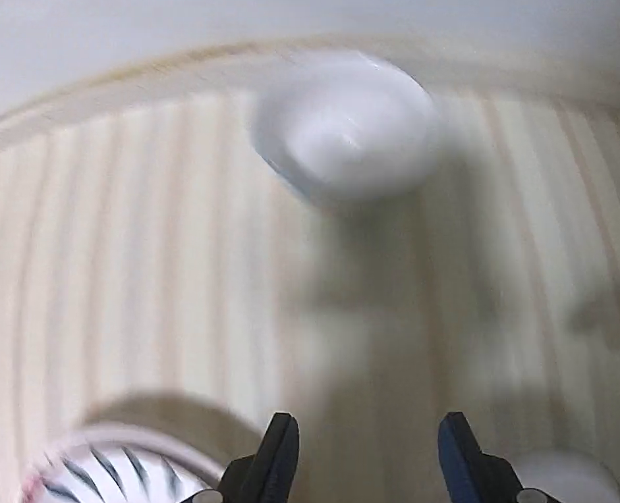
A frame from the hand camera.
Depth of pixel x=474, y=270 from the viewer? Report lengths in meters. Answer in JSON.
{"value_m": 0.286}
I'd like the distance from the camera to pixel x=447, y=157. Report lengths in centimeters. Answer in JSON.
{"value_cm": 32.4}
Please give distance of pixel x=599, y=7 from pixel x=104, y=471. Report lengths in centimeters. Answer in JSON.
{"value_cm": 51.1}
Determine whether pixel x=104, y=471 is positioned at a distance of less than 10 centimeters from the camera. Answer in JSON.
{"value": false}
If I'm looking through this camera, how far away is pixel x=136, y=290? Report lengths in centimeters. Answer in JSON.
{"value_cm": 29.0}
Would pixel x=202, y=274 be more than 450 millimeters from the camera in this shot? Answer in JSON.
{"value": false}
